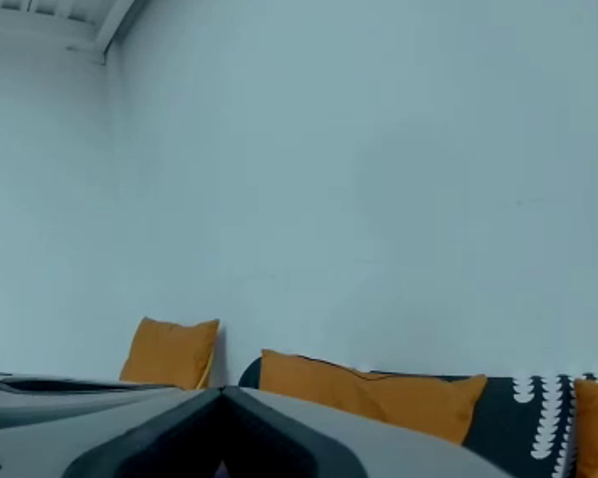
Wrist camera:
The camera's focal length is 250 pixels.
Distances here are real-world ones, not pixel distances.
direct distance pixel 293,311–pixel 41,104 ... 1885 millimetres
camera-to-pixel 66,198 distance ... 1042 millimetres
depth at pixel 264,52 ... 814 millimetres
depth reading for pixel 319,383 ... 547 millimetres
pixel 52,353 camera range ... 805 millimetres
